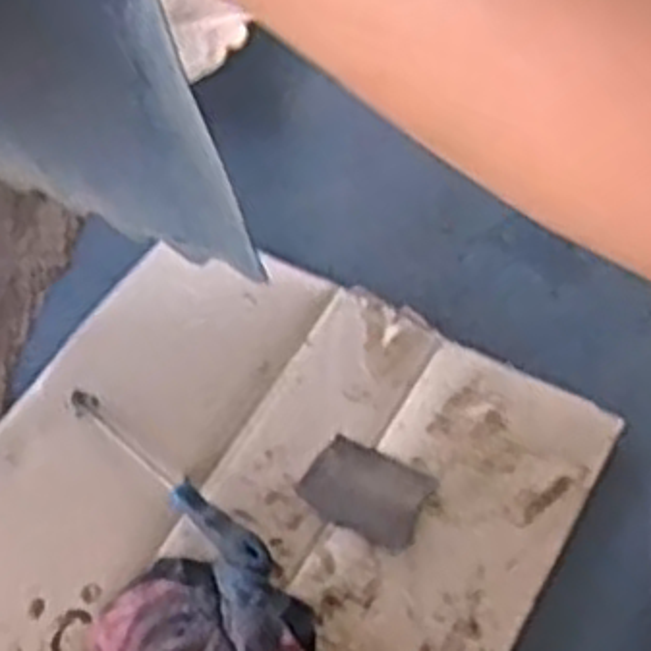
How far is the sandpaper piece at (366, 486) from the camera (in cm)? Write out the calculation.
Edge pixels: (298, 481), (413, 536)
Real size ≈ 10.1 cm
Size in the image = √((413 − 298)² + (536 − 481)²) = 127 px
Focal length ≈ 1210 px
Distance from the camera = focal length × real size ÷ size in the image = 1210 × 10.1 ÷ 127 = 96.2 cm
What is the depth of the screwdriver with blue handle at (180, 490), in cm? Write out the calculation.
Edge pixels: (71, 402), (271, 575)
Real size ≈ 20.9 cm
Size in the image = √((271 − 71)² + (575 − 402)²) = 264 px
Distance from the camera = focal length × real size ÷ size in the image = 1210 × 20.9 ÷ 264 = 95.8 cm
